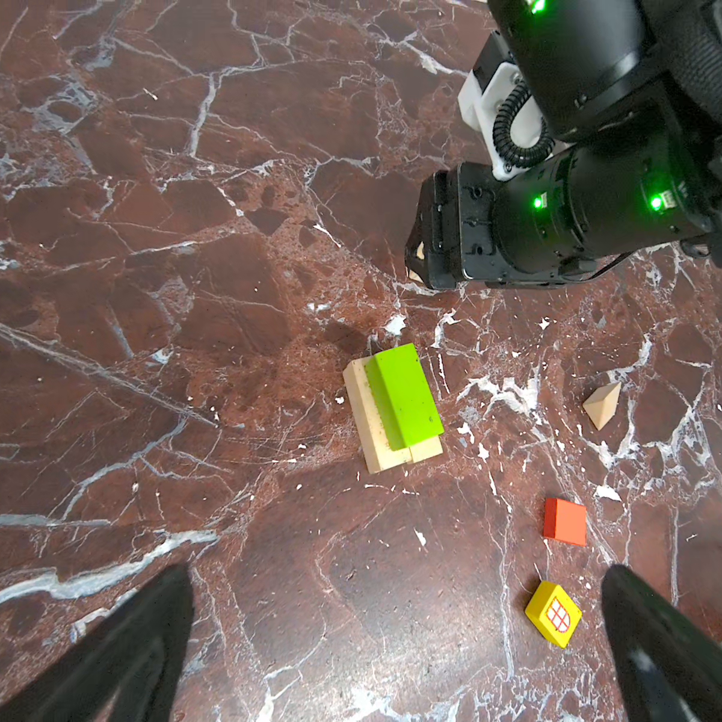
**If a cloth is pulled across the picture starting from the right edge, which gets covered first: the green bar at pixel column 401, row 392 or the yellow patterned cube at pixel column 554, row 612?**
The yellow patterned cube.

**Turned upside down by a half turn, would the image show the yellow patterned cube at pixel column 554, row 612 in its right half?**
No.

